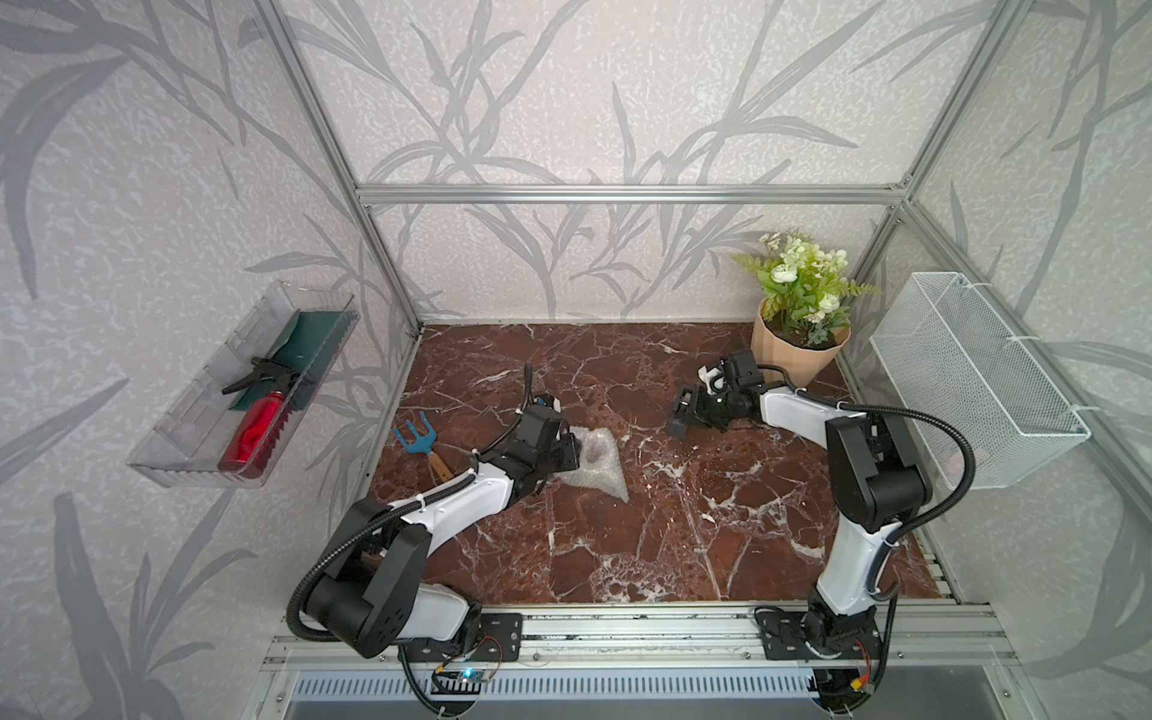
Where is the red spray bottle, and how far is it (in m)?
(249, 445), 0.573 m
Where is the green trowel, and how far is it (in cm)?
(303, 357), 72.7 cm
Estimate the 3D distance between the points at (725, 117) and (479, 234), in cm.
59.7
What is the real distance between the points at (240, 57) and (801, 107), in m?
0.957
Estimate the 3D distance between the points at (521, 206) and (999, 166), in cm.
90.7
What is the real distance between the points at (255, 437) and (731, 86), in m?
0.961
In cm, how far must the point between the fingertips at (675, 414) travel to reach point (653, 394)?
11.0
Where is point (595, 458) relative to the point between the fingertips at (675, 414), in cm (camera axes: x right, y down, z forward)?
-17.5, 7.9, -8.4
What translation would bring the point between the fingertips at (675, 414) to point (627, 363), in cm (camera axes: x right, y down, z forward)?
-9.7, -11.3, 16.0
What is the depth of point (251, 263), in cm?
70.9
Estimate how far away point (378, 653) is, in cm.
43.6
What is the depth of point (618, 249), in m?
1.098
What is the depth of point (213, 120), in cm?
63.9
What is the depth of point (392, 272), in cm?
110.0
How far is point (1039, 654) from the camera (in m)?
0.694
